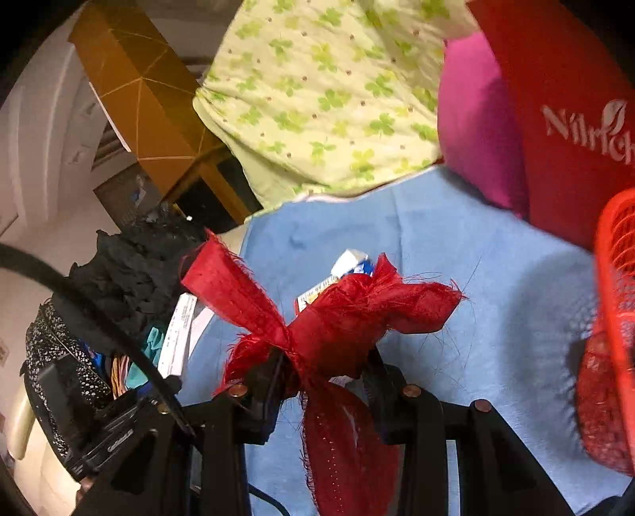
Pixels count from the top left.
Input: Need depth of pixel (135, 201) from the camera. [inches]
Output: 121.2 inches
Input: Depth order question: does pixel (164, 235) come after pixel (348, 85) going away from the camera? Return a boolean.
Output: true
Input: If I'm looking through this camera, how far away is pixel (223, 469) (inches)?
Output: 1.7 inches
